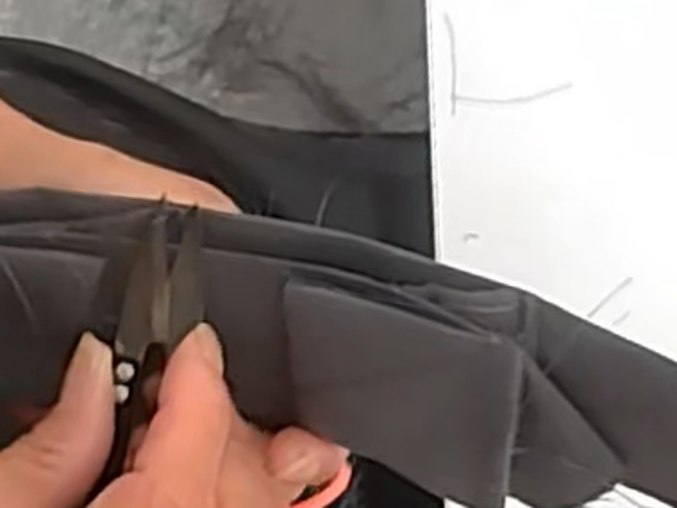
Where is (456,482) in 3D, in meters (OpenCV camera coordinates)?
(0.025, 0.048, 0.253)

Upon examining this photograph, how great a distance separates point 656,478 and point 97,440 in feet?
0.38

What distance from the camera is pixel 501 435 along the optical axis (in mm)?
239

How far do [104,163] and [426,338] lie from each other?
0.304 ft

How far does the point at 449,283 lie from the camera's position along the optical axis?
24.1 centimetres

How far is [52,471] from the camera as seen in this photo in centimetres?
25.2

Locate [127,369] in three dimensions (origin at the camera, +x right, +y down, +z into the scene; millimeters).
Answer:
(-45, 25, 263)

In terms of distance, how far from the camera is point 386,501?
46.8 centimetres

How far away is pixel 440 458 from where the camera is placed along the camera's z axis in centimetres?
25.2

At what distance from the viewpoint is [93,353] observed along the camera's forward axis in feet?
0.86

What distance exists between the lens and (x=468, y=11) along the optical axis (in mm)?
381

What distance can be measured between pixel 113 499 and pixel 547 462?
8.8 cm

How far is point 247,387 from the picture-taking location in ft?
0.92

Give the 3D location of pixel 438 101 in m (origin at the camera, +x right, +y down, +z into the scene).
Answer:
(0.032, -0.049, 0.376)

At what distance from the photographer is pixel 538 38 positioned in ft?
1.24

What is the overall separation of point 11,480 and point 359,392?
0.238 ft

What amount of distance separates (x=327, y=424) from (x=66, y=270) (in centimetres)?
6.5

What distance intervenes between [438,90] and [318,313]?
15.0cm
